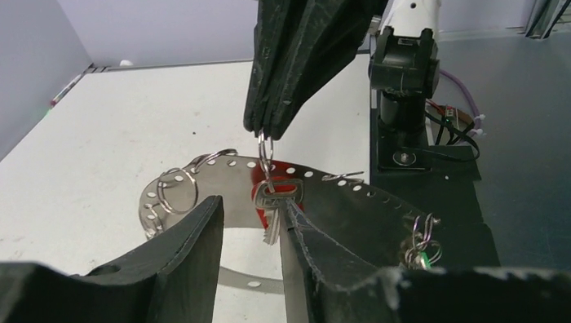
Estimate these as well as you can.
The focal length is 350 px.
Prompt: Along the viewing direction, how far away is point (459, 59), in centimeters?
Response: 66.9 centimeters.

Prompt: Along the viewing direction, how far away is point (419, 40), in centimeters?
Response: 43.5 centimeters.

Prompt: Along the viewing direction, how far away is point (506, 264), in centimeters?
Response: 38.6 centimeters.

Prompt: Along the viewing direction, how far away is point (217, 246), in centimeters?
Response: 13.1 centimeters.

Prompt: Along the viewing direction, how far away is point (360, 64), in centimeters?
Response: 71.0 centimeters.

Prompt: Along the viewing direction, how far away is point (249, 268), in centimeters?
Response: 42.3 centimeters.

